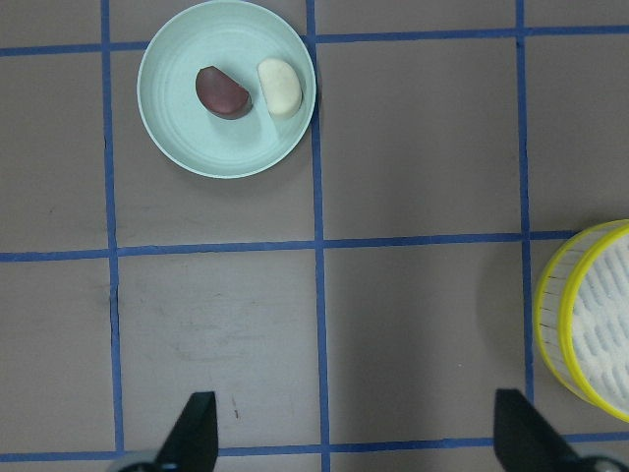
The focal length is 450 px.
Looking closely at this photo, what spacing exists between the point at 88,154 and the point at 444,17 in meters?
0.445

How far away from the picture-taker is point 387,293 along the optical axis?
1.738 feet

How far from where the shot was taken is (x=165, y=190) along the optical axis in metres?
0.530

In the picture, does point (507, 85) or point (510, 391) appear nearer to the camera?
point (510, 391)

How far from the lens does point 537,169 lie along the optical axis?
1.739 feet

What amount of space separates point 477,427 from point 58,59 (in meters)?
0.651

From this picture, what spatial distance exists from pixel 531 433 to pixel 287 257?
420mm

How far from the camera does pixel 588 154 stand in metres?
0.530

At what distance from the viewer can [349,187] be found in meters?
0.530

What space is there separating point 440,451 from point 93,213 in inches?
19.30

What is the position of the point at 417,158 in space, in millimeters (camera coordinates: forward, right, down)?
(530, 115, -89)

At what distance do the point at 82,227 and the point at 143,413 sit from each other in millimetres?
228

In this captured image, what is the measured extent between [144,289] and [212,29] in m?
0.310

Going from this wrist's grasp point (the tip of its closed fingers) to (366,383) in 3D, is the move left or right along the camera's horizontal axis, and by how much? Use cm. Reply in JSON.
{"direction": "right", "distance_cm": 4.3}

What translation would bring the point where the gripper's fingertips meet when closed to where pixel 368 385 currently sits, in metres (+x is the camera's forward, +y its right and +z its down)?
(0.369, 0.046, 0.117)

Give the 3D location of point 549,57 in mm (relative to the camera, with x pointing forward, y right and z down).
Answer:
(530, 270, -208)

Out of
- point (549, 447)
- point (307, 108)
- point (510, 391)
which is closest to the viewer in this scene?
point (549, 447)

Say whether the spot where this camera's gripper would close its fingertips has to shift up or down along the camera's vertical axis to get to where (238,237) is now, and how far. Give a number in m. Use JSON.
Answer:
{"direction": "up", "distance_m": 0.056}

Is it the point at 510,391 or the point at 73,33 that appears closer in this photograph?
the point at 510,391

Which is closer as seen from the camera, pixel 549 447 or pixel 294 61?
pixel 549 447

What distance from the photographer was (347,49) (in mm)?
530

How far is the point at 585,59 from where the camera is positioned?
530 mm

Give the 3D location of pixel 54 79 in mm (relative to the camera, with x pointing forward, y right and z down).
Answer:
(530, -309, -182)

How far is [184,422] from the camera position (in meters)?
0.125

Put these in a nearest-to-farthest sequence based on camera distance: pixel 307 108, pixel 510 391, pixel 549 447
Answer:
pixel 549 447 → pixel 510 391 → pixel 307 108

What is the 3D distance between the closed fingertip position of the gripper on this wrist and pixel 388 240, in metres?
0.380

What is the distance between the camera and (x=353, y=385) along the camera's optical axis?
52.9 centimetres
